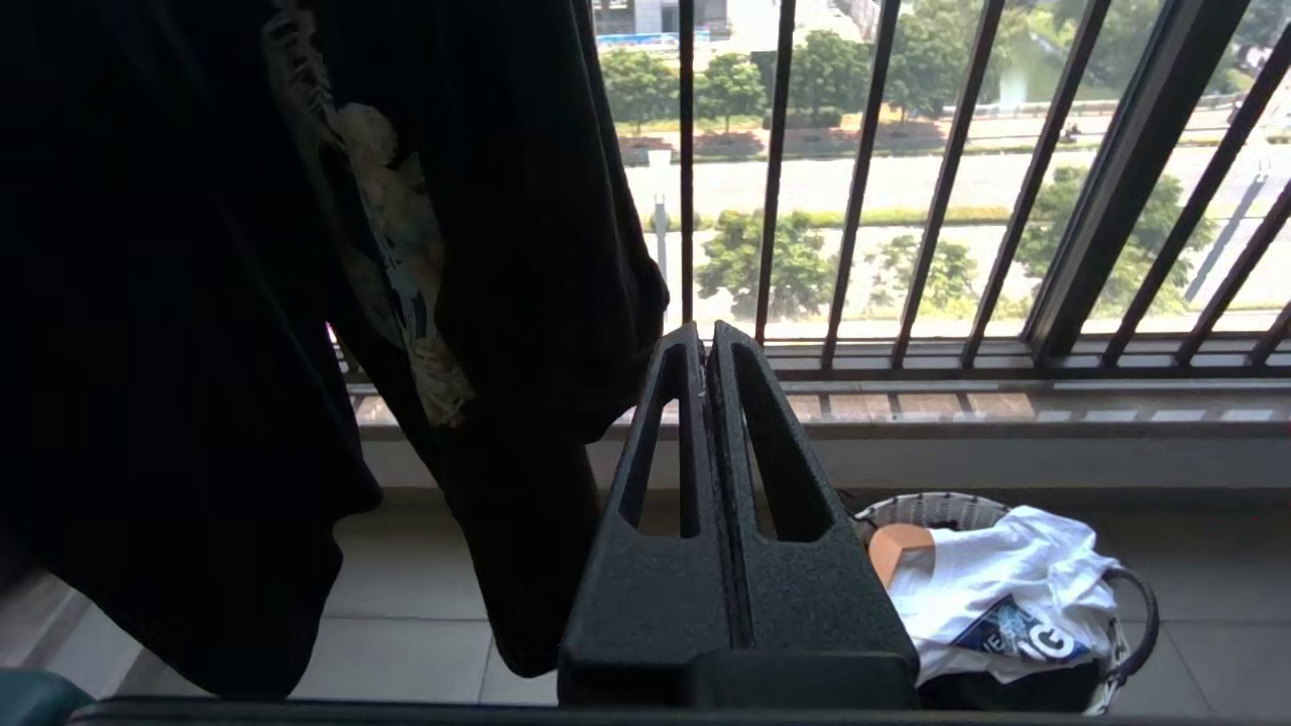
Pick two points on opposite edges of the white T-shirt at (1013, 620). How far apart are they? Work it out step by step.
Actual size ≈ 21.0 cm
Edge pixels: (990, 528), (1027, 673)
Size in pixels = √((1027 − 990)² + (673 − 528)²) = 150 px
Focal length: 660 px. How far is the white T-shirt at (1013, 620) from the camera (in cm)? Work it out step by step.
Distance from the camera = focal length × actual size ÷ size in pixels = 660 × 21.0 ÷ 150 = 92.4 cm
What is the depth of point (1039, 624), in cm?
82.9
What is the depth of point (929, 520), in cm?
102.9
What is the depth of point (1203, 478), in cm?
133.0
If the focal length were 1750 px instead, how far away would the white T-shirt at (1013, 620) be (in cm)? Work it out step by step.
Distance from the camera = focal length × actual size ÷ size in pixels = 1750 × 21.0 ÷ 150 = 245.0 cm
